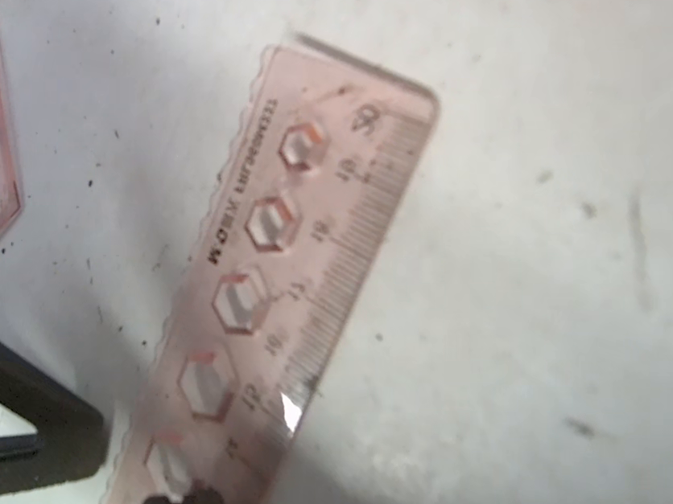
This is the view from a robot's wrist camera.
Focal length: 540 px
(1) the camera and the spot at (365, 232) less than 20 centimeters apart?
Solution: yes
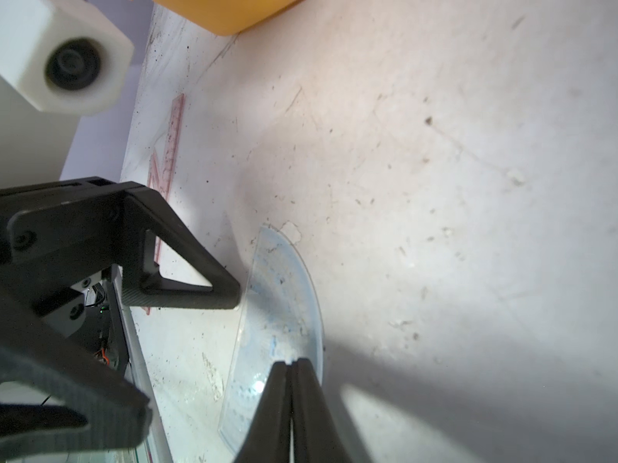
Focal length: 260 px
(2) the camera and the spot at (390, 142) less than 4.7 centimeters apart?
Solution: no
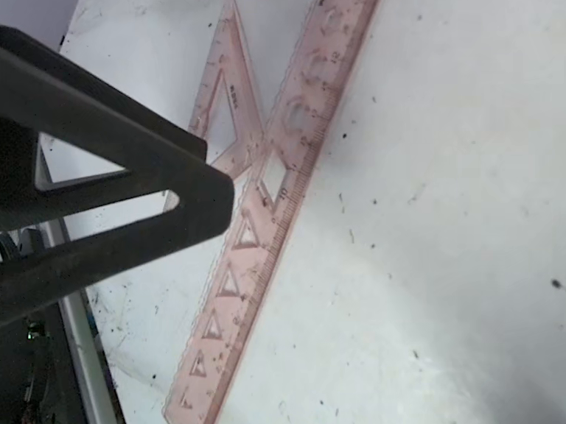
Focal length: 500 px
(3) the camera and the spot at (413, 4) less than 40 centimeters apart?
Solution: yes
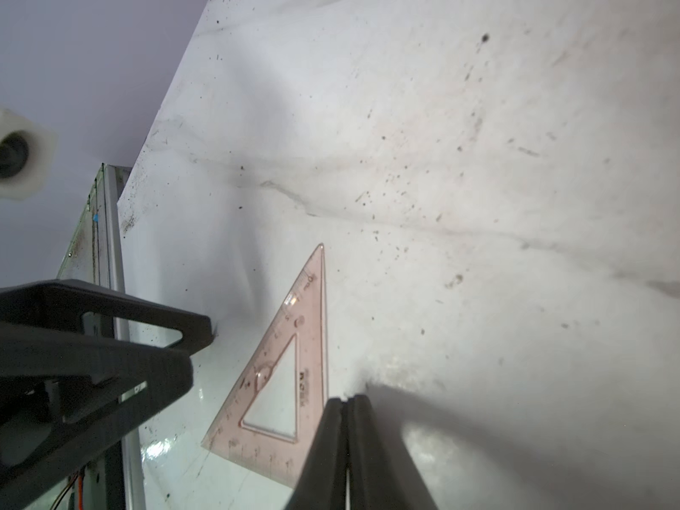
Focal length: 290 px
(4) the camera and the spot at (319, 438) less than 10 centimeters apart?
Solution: yes
